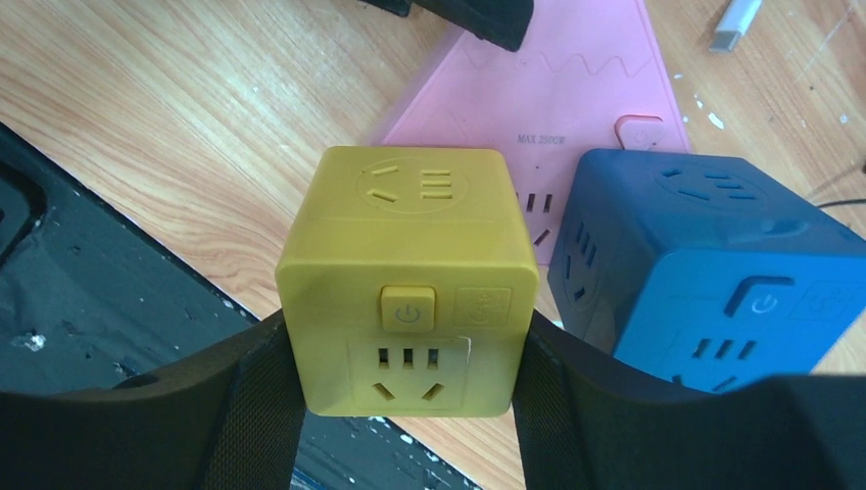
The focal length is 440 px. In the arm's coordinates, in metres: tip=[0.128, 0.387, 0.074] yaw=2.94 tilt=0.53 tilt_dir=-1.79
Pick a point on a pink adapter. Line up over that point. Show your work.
Pink adapter: at (558, 99)
Going straight down, the gripper lands at: (411, 300)
Error right in the picture: about 0.046 m
Error up in the picture: about 0.065 m
Picture right, in the arm's axes = (cos(yaw), sin(yaw)) = (cos(2.94), sin(2.94)) = (-0.980, 0.200)
Picture up, in the arm's axes = (-sin(yaw), cos(yaw)) = (-0.200, -0.980)
Move = error right * picture right + error up * picture up = 0.046 * (-0.980, 0.200) + 0.065 * (-0.200, -0.980) = (-0.058, -0.055) m
Target = tip + move = (0.128, 0.387) + (-0.058, -0.055) = (0.070, 0.332) m
Distance to move = sqrt((-0.058)^2 + (-0.055)^2) = 0.080 m
Lined up to begin with (within 0.02 m)? 0.080 >= 0.02, so no
